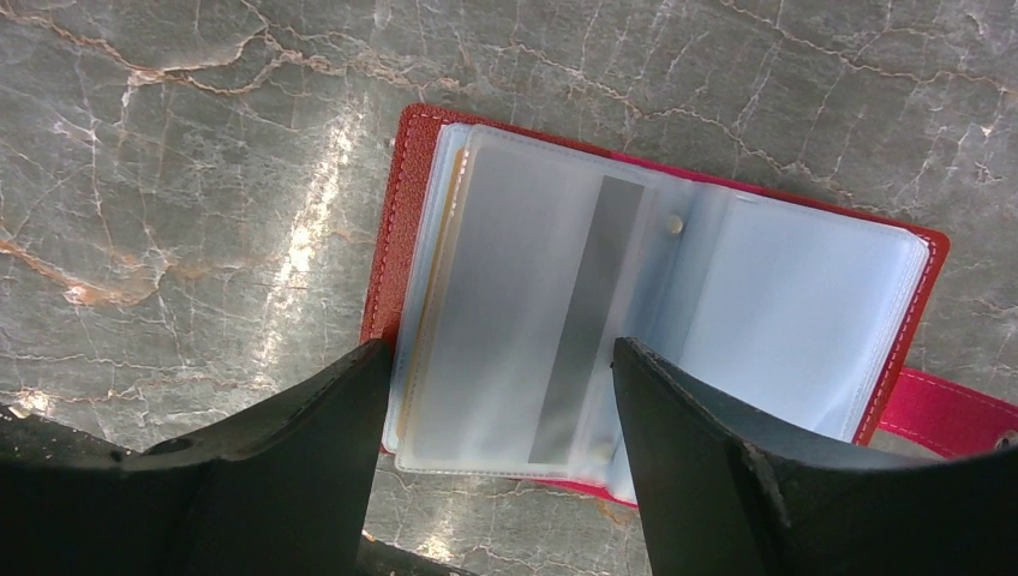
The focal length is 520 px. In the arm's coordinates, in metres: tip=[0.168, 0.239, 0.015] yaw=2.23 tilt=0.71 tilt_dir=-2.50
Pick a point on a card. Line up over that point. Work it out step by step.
Card: pixel (528, 300)
Spot straight below the gripper: (502, 349)
Offset right in the image ≈ 0.007 m
Offset up in the image ≈ 0.016 m
Image right, in the arm's axes = (cos(yaw), sin(yaw)) = (cos(2.23), sin(2.23)) = (-0.612, 0.790)
Image up, in the arm's axes = (-sin(yaw), cos(yaw)) = (-0.790, -0.612)
Move = offset right × image right + offset up × image up = 0.007 × (-0.612, 0.790) + 0.016 × (-0.790, -0.612) = (-0.017, -0.004) m
Goal = tip + move = (0.168, 0.239) + (-0.017, -0.004) = (0.151, 0.235) m
Distance to move = √((-0.017)² + (-0.004)²) = 0.017 m
Lined up before moving (within 0.02 m)? 0.017 < 0.02, so yes
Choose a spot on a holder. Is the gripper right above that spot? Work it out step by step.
Holder: pixel (767, 300)
Spot straight below the gripper: (502, 349)
Offset right in the image ≈ 0.071 m
Offset up in the image ≈ 0.015 m
Image right, in the arm's axes = (cos(yaw), sin(yaw)) = (cos(2.23), sin(2.23)) = (-0.612, 0.790)
Image up, in the arm's axes = (-sin(yaw), cos(yaw)) = (-0.790, -0.612)
Move = offset right × image right + offset up × image up = 0.071 × (-0.612, 0.790) + 0.015 × (-0.790, -0.612) = (-0.055, 0.047) m
Goal = tip + move = (0.168, 0.239) + (-0.055, 0.047) = (0.113, 0.286) m
Distance to move = √((-0.055)² + 0.047²) = 0.072 m
Lined up (within 0.02 m)? 0.072 ≥ 0.02, so no
